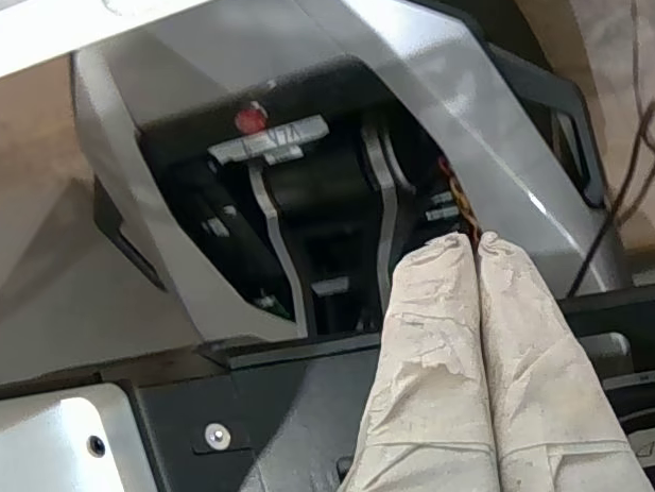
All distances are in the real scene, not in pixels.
1. Work out how far the point at (x=442, y=37) is from the point at (x=571, y=49).
I get 31.3cm.
2. Camera distance of the point at (x=571, y=49)?
It's about 81.9cm away.
3. Is the point at (x=233, y=24) set back farther from the camera than the point at (x=633, y=23)? (yes/no)
No
4. Give an estimate of the distance between the point at (x=31, y=203) and the point at (x=633, y=23).
About 91.5cm apart.
5. Camera distance of the point at (x=31, y=203)?
Somewhere near 114.2cm.
6. How far does the camera sit from the point at (x=442, y=37)?
I'd estimate 58.6cm.
7. Work out how far the point at (x=51, y=146) is from the point at (x=233, y=24).
61.0cm
8. Can you tell if the point at (x=51, y=146) is more than 200cm away from the camera? (yes/no)
No
